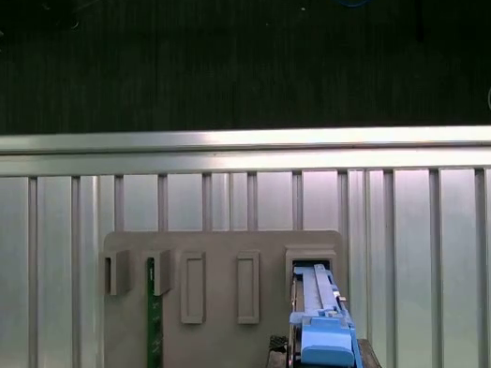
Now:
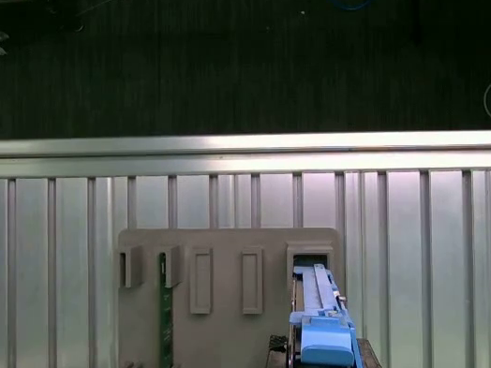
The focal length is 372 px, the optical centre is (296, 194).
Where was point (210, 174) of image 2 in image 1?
[203, 173]
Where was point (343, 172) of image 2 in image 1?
[346, 170]
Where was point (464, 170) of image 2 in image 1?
[476, 169]
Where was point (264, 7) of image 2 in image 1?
[264, 3]
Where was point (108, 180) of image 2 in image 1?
[93, 179]
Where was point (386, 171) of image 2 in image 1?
[393, 170]
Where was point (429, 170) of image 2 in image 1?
[439, 169]
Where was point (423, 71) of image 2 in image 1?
[425, 69]
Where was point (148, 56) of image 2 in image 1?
[145, 54]
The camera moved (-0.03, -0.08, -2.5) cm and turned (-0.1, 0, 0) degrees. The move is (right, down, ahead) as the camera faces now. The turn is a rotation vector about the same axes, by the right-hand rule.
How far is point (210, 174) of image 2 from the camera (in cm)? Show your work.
Match in image 1: (203, 173)
Lens distortion: small
Corrected for the turn = (203, 173) rotated by (0.1, 0, 0) degrees = (203, 172)
Shift in x = 203 − 210 = -7 px, too small to triangulate
Depth ≈ 35.1 cm
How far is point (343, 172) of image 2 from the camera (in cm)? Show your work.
Match in image 1: (346, 170)
Lens distortion: small
Corrected for the turn = (346, 170) rotated by (0.1, 0, 0) degrees = (346, 169)
Shift in x = 346 − 343 = 3 px, too small to triangulate
Depth ≈ 35.0 cm
